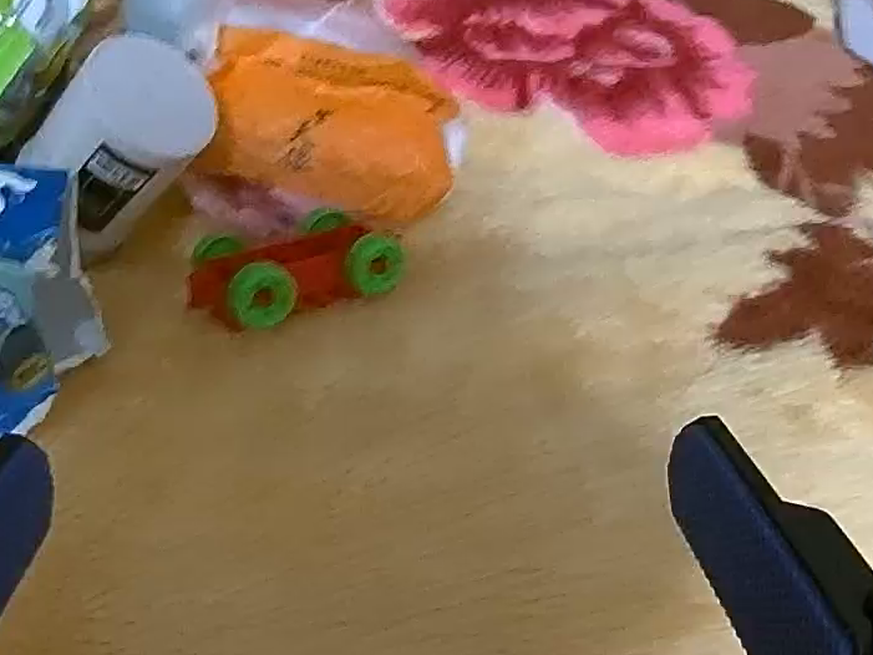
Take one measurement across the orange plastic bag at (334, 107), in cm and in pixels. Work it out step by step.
Physical size ≈ 5.7 cm
Endpoints: (313, 203), (348, 49)
Size in the image = sqrt((348 - 313)^2 + (203 - 49)^2) = 158 px
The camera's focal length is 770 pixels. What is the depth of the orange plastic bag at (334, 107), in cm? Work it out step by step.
Depth = focal length * physical size / size in the image = 770 * 5.7 / 158 = 27.8 cm
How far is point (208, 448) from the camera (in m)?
0.190
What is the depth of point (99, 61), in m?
0.215
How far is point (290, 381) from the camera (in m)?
0.212
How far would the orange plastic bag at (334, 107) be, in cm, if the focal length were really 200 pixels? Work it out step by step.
Depth = focal length * physical size / size in the image = 200 * 5.7 / 158 = 7.2 cm
